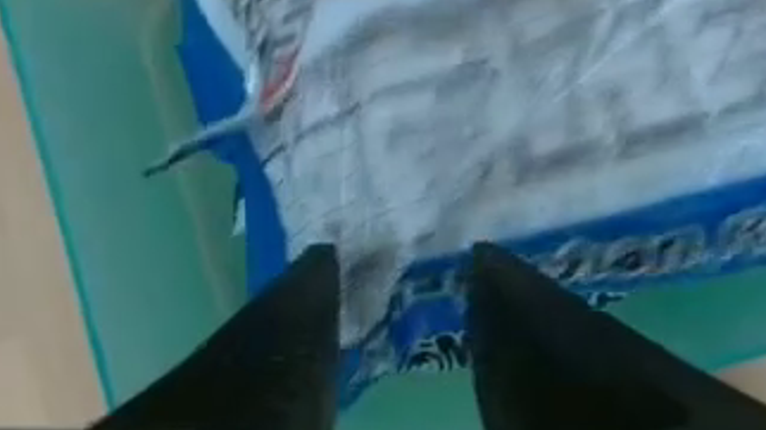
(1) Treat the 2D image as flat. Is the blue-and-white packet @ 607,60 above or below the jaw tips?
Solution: In the 2D image, the blue-and-white packet @ 607,60 is above the jaw tips.
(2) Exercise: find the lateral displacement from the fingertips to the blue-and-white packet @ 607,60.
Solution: Lining my fingers up with the blue-and-white packet @ 607,60 takes a sideways move of 34 millimetres right.
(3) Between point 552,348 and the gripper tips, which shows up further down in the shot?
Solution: Point 552,348 is further down in the shot.
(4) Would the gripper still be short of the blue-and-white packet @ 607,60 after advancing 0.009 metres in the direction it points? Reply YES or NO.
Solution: YES.
